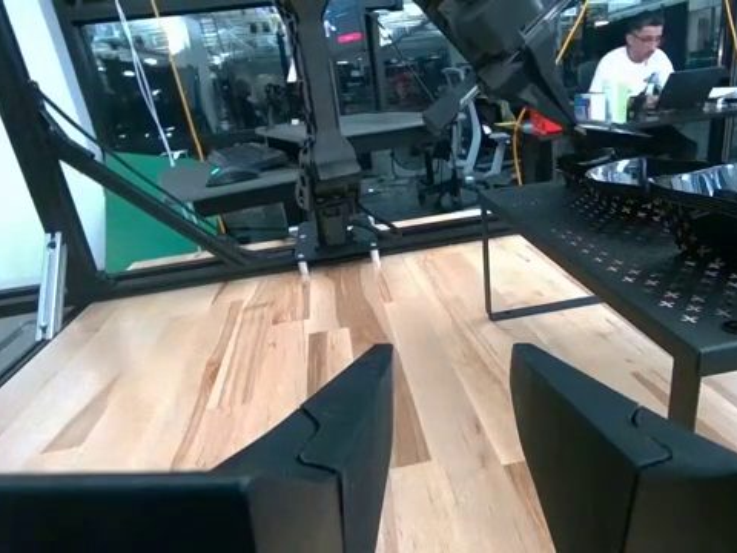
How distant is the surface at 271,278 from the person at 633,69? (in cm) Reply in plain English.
approx 254.0 cm
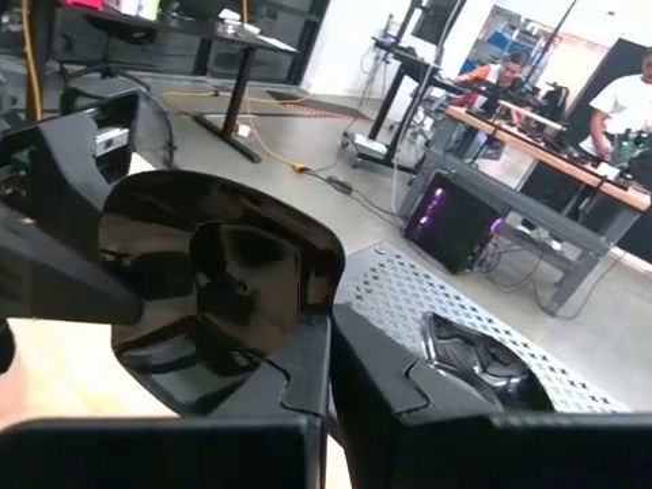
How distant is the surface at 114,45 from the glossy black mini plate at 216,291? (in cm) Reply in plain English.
approx 377.9 cm
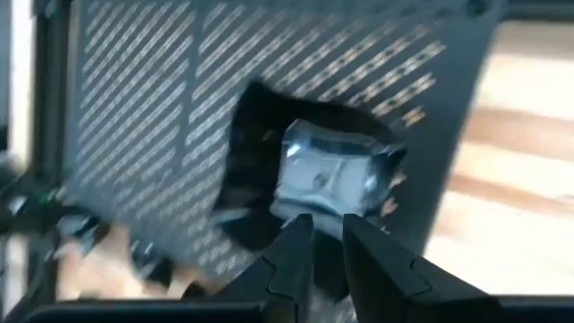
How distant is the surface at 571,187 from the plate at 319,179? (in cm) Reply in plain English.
approx 20.6 cm
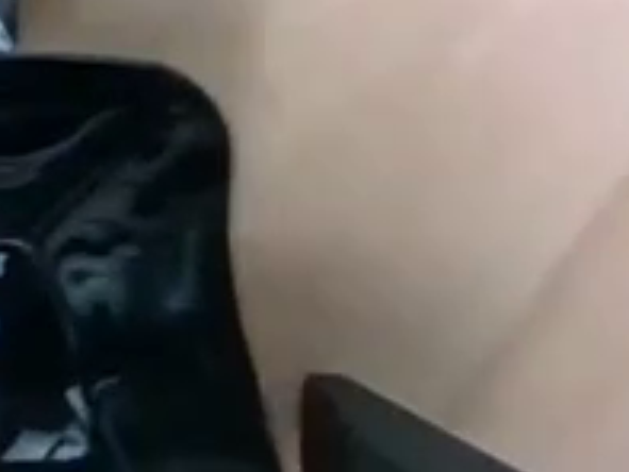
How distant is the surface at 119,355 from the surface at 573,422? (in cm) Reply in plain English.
approx 4.9 cm
